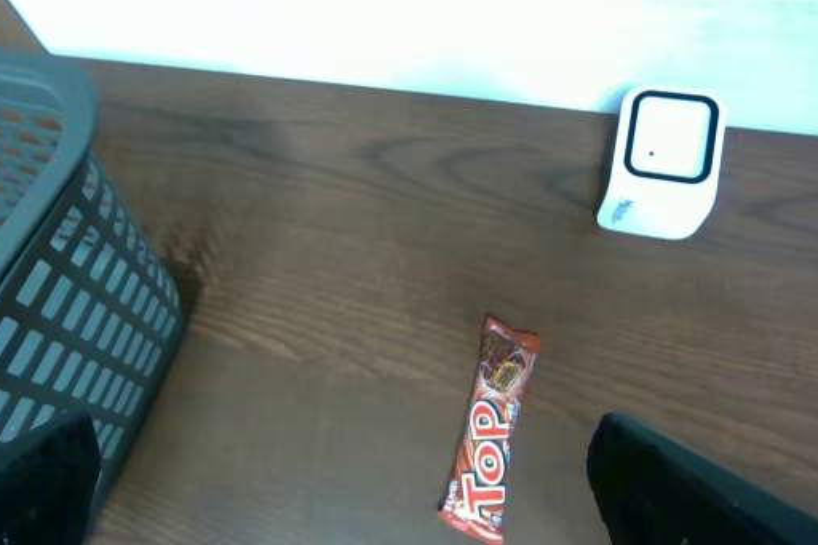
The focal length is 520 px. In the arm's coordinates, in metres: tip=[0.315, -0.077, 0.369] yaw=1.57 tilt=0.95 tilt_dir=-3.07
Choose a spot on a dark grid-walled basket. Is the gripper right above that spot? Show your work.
Dark grid-walled basket: pixel (3, 320)
Spot straight below the gripper: (380, 513)
Gap right in the picture ~ -0.194 m
Gap up in the picture ~ 0.083 m
Picture right, in the arm's axes = (cos(yaw), sin(yaw)) = (cos(1.57), sin(1.57)) = (0.001, 1.000)
Picture up, in the arm's axes = (-sin(yaw), cos(yaw)) = (-1.000, 0.001)
Move = gap right * picture right + gap up * picture up = -0.194 * (0.001, 1.000) + 0.083 * (-1.000, 0.001) = (-0.083, -0.194) m
Goal = tip + move = (0.315, -0.077) + (-0.083, -0.194) = (0.232, -0.271) m
Length of the move = sqrt((-0.083)**2 + (-0.194)**2) = 0.211 m
Lined up (within 0.02 m)? 0.211 >= 0.02, so no
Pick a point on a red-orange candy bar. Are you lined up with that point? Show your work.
Red-orange candy bar: pixel (475, 491)
Spot straight below the gripper: (380, 513)
Gap right in the picture ~ 0.076 m
Gap up in the picture ~ 0.016 m
Picture right, in the arm's axes = (cos(yaw), sin(yaw)) = (cos(1.57), sin(1.57)) = (0.001, 1.000)
Picture up, in the arm's axes = (-sin(yaw), cos(yaw)) = (-1.000, 0.001)
Move = gap right * picture right + gap up * picture up = 0.076 * (0.001, 1.000) + 0.016 * (-1.000, 0.001) = (-0.016, 0.076) m
Goal = tip + move = (0.315, -0.077) + (-0.016, 0.076) = (0.299, -0.001) m
Length of the move = sqrt((-0.016)**2 + 0.076**2) = 0.078 m
Lined up (within 0.02 m)? 0.078 >= 0.02, so no
